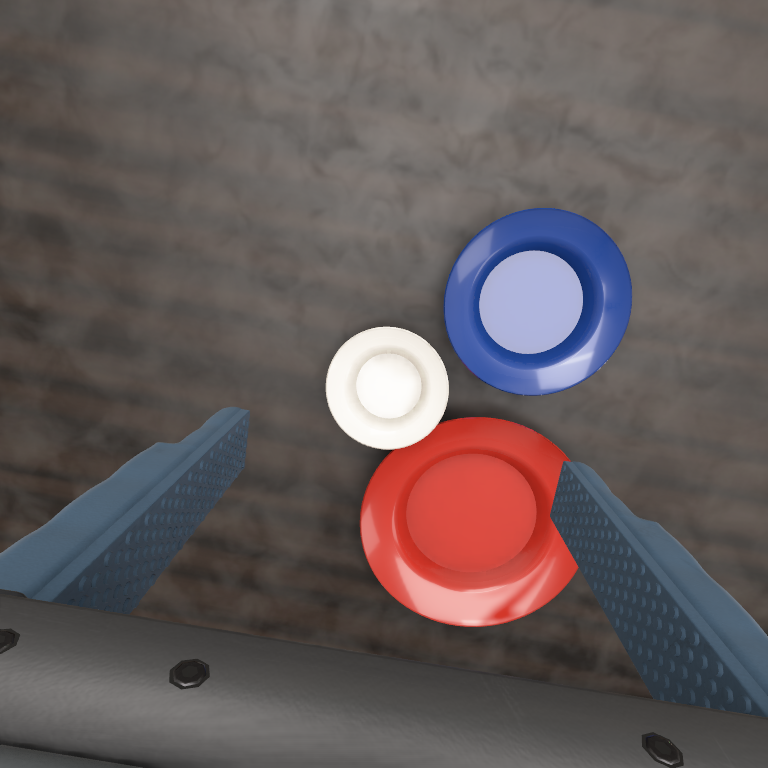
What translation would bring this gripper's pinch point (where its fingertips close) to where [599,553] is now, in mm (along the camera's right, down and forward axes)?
(58, 20, -46)

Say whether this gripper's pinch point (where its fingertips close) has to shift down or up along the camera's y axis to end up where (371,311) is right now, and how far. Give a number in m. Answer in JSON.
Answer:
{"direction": "up", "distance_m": 0.091}

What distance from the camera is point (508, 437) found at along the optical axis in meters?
0.436

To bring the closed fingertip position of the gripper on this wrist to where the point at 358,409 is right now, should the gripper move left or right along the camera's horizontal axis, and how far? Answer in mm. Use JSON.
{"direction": "left", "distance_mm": 28}

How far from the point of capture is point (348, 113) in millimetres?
407

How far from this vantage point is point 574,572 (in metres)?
0.458

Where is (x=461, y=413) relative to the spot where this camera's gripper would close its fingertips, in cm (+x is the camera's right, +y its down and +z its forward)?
(6.0, -0.5, 25.3)

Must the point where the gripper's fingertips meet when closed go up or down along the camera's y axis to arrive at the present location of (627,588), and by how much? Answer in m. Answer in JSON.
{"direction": "down", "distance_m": 0.023}

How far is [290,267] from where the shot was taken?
0.436 m

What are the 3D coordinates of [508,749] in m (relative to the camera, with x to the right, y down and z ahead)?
(0.014, 0.042, 0.061)

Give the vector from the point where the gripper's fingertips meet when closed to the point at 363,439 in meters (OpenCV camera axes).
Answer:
(-0.024, 0.015, 0.230)

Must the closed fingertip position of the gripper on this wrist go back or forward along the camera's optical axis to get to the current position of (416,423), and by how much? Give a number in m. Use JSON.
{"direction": "forward", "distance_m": 0.227}

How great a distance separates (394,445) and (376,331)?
9.4 centimetres

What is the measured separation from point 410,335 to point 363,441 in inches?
3.73

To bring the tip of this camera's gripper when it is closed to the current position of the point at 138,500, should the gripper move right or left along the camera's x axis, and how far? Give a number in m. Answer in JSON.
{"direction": "left", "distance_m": 0.064}

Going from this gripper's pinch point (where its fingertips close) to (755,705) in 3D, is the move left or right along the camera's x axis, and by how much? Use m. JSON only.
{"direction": "right", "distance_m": 0.057}

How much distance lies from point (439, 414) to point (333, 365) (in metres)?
0.095

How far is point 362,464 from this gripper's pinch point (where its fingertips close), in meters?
0.272

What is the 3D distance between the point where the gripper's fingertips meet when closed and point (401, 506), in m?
0.272

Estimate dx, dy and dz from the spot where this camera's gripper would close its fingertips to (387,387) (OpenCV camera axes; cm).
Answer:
(-0.4, -2.8, 24.1)
